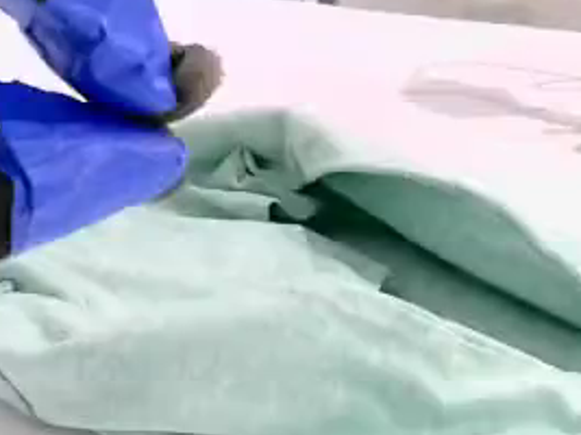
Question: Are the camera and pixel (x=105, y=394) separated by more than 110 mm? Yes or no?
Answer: yes

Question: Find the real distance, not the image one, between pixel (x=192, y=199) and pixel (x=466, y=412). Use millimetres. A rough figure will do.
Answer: 120

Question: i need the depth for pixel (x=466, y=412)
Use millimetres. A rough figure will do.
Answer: 198

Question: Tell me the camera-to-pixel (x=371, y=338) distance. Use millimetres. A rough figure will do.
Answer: 203

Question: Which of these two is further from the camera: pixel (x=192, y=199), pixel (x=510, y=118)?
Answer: pixel (x=510, y=118)

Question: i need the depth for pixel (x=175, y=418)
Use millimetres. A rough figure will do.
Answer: 193

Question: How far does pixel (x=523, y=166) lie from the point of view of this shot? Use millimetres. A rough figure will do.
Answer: 374

